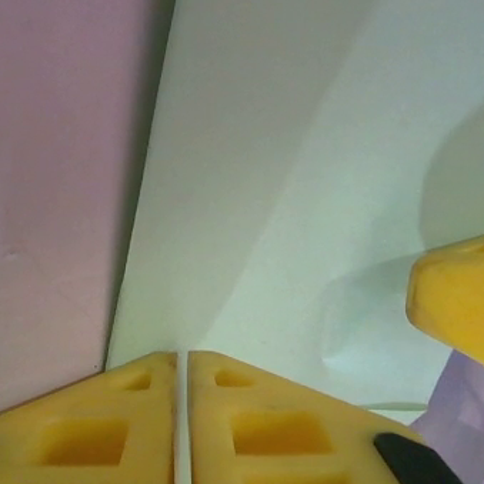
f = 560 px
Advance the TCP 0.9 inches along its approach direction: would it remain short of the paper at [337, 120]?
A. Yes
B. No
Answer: A.
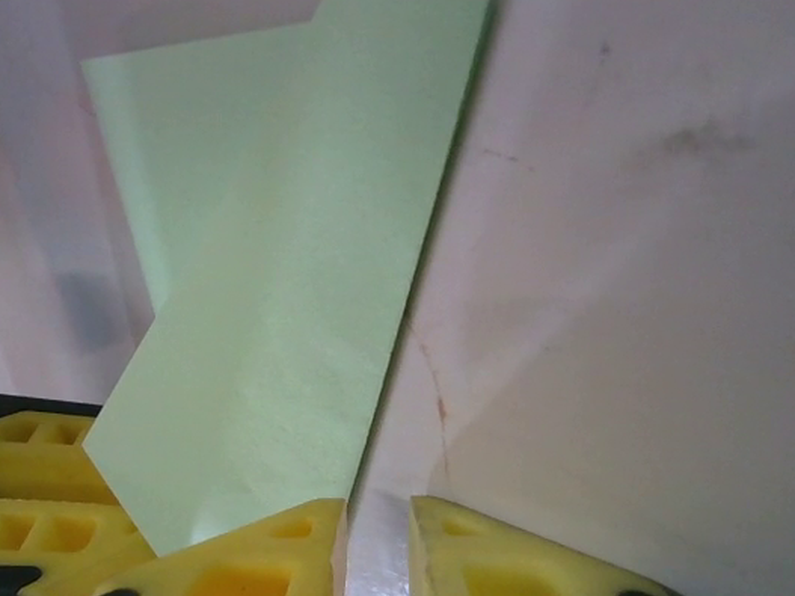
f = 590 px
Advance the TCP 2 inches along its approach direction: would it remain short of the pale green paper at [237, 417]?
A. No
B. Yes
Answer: A.
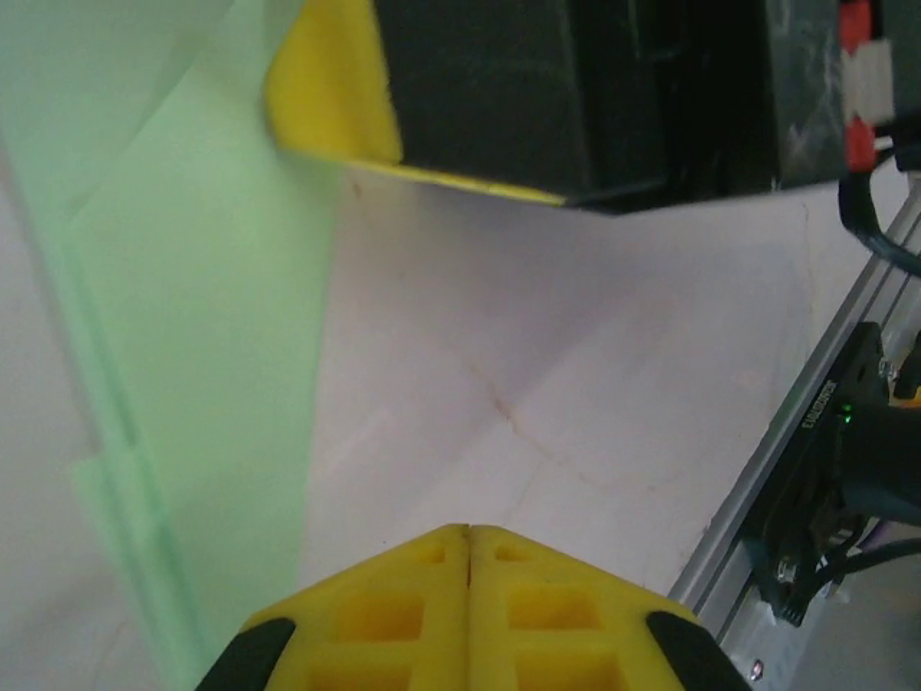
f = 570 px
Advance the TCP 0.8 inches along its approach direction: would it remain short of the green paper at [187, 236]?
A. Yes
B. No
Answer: A.
